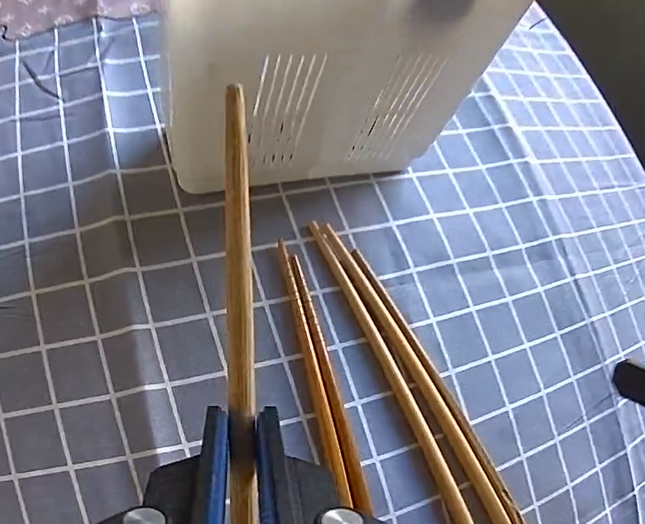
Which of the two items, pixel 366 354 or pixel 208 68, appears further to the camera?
pixel 366 354

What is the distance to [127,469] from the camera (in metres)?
0.19

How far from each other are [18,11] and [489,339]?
0.36 m

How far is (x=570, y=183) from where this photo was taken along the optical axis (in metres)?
0.32

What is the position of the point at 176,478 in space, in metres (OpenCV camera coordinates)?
(-0.027, 0.041, 0.088)

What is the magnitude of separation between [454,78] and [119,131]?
170 millimetres

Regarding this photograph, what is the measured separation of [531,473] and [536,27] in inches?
14.66

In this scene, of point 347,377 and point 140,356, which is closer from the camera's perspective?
point 140,356

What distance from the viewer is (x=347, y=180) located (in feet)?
0.89

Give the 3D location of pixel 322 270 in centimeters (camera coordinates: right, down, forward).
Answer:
(0.0, 0.4, 24.6)

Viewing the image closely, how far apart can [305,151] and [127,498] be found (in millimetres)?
172

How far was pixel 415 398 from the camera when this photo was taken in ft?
0.76

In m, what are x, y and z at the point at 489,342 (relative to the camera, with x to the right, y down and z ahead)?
(0.089, 0.040, 0.255)

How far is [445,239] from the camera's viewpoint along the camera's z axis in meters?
0.27

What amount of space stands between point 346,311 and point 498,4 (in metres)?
0.15

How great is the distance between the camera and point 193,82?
0.17m

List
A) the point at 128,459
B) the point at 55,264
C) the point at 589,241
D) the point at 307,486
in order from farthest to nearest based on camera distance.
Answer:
the point at 589,241
the point at 55,264
the point at 128,459
the point at 307,486

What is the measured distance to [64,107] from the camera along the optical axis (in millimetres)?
248

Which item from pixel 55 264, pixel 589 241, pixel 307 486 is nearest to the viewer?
pixel 307 486

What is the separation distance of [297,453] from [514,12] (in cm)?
20.2

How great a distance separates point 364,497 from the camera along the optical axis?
20.3 cm

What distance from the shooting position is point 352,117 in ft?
0.71

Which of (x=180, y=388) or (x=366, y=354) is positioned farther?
(x=366, y=354)
